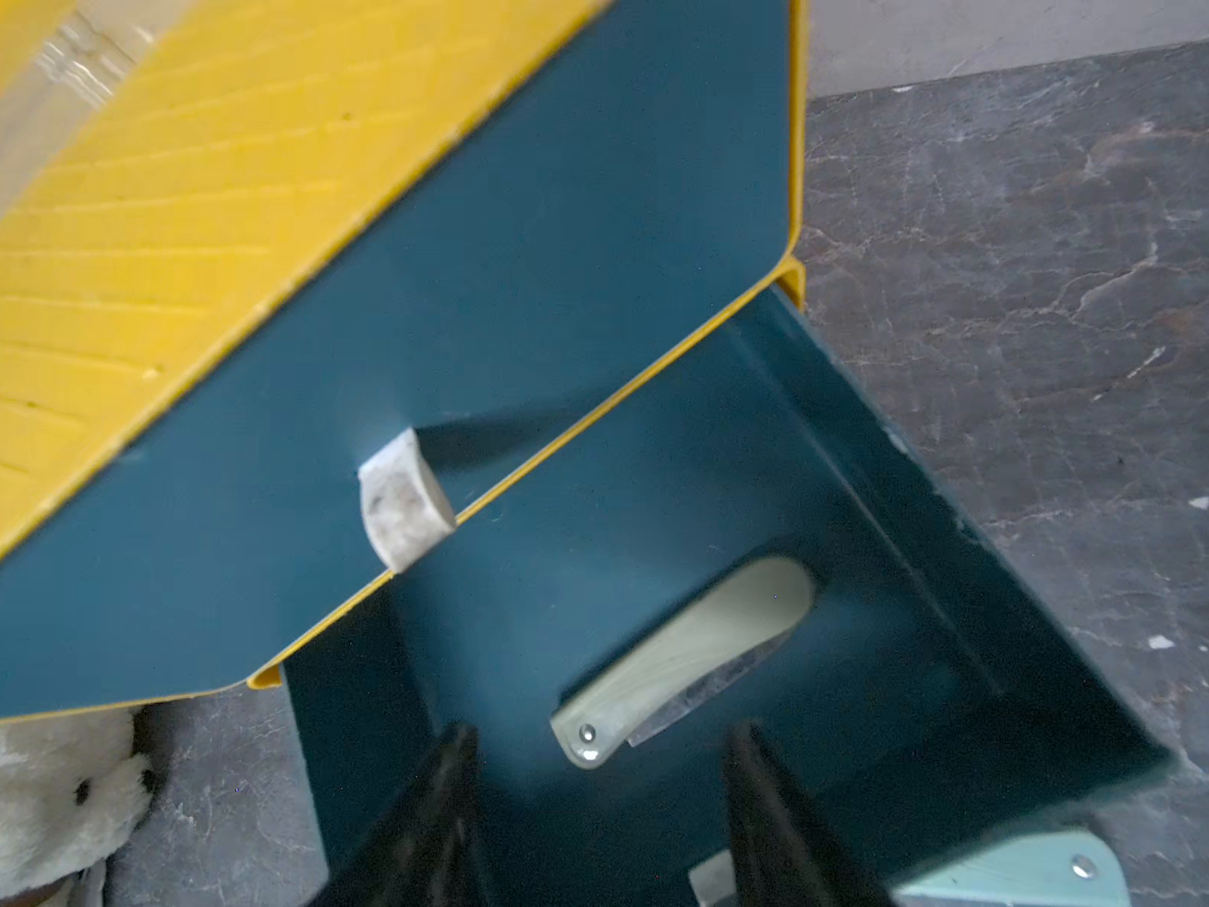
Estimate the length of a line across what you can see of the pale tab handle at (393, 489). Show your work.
Physical size ≈ 2.0 cm
Endpoints: (375, 452), (425, 553)
Size in the image = sqrt((425 - 375)^2 + (553 - 452)^2) = 113 px
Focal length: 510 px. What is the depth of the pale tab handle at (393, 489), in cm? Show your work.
Depth = focal length * physical size / size in the image = 510 * 2.0 / 113 = 9.0 cm
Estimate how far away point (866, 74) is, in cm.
28.8
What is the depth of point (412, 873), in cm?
6.9
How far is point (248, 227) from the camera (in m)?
0.069
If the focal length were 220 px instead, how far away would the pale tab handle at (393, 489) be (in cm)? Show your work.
Depth = focal length * physical size / size in the image = 220 * 2.0 / 113 = 3.9 cm
